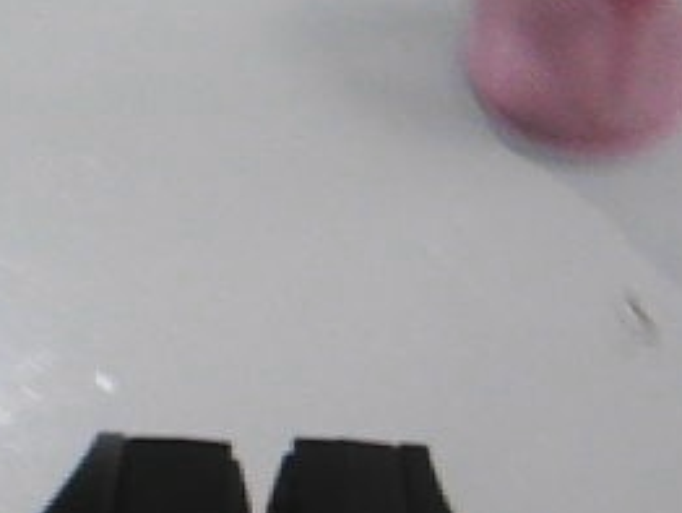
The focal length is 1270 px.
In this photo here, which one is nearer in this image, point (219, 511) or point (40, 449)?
point (219, 511)

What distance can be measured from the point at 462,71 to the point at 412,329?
103 mm

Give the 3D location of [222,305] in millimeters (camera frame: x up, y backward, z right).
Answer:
(-15, -393, -37)

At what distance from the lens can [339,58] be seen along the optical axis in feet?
1.46

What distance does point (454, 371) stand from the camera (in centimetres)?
38.2

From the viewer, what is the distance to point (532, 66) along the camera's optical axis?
1.315 feet

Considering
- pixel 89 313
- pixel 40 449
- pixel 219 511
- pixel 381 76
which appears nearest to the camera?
pixel 219 511

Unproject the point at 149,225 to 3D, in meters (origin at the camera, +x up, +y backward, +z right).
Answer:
(0.010, -0.409, -0.062)

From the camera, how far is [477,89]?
17.06 inches

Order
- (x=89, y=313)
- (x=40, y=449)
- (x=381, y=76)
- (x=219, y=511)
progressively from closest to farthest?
(x=219, y=511)
(x=40, y=449)
(x=89, y=313)
(x=381, y=76)

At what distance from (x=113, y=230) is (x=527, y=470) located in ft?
0.49

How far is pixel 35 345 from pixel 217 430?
2.50 inches

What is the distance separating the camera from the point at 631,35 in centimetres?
37.7

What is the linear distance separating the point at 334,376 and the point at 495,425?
49 mm

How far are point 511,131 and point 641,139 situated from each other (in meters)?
0.04

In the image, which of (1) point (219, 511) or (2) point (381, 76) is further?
(2) point (381, 76)

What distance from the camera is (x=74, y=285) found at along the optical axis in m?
0.40

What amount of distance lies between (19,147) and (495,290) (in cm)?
16.5

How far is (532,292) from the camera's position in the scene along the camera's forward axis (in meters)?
0.40

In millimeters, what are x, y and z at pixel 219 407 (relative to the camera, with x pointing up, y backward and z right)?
(-45, -375, -36)

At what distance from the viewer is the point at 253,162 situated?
422 mm

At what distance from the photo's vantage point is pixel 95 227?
0.41 m

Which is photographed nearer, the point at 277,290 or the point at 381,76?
the point at 277,290
